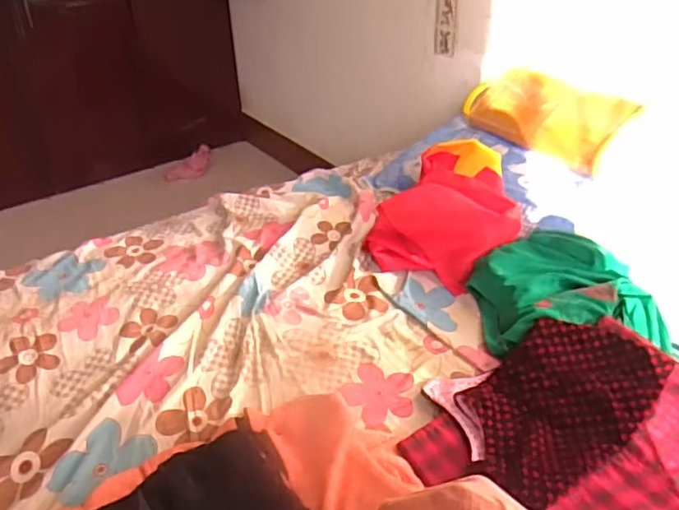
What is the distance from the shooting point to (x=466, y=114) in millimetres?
1229

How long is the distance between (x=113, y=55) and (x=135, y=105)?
18.4 centimetres

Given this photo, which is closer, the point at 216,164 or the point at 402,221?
the point at 402,221

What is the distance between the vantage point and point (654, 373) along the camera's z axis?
2.586 ft

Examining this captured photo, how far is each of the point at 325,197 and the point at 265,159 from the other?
4.053 feet

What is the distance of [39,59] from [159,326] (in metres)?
1.516

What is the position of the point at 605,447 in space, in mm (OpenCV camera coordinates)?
(317, 229, 745)

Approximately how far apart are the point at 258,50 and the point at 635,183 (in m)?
1.264

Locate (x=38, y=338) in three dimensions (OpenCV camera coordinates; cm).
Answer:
(-44.8, 12.4, 93.0)

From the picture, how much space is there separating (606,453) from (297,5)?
1.536 metres

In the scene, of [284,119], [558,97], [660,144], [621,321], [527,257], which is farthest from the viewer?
[284,119]

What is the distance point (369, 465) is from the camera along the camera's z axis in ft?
2.297

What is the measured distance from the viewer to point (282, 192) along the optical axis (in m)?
1.303

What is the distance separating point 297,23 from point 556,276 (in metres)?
1.266

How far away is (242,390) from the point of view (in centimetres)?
86.4

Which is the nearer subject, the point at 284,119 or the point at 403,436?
the point at 403,436

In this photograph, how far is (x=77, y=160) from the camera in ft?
7.343

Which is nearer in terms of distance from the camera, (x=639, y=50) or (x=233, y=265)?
(x=233, y=265)

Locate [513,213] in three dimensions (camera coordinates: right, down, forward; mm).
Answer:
(284, -68, 1020)

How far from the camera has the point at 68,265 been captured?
1116mm

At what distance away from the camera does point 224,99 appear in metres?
2.372

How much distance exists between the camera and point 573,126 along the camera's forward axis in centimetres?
107.4

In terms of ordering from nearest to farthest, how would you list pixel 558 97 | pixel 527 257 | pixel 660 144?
1. pixel 527 257
2. pixel 558 97
3. pixel 660 144
